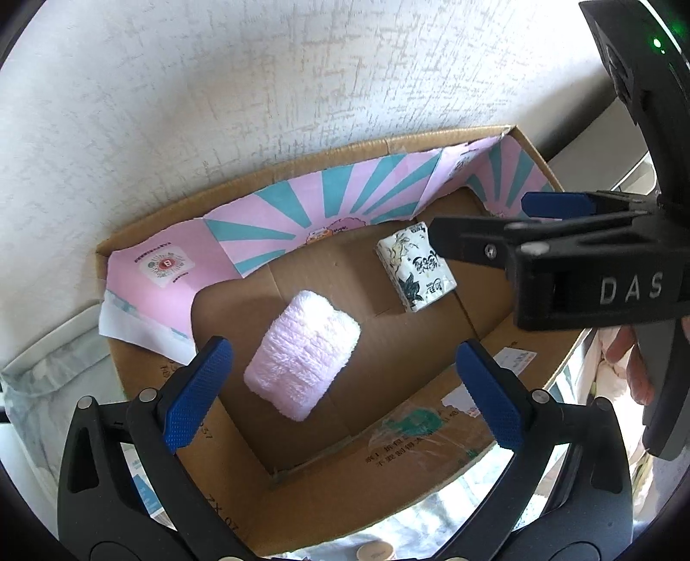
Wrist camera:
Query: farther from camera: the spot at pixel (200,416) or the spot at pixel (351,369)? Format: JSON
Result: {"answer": "spot at pixel (351,369)"}
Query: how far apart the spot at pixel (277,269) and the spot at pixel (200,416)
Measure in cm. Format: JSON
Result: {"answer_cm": 13}
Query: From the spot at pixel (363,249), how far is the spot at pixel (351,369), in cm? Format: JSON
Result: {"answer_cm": 9}
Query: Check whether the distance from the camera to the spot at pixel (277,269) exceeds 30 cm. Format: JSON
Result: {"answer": false}
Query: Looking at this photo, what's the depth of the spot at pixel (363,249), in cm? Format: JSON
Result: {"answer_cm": 20}
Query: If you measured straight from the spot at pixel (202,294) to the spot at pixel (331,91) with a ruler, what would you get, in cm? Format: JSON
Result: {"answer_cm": 16}
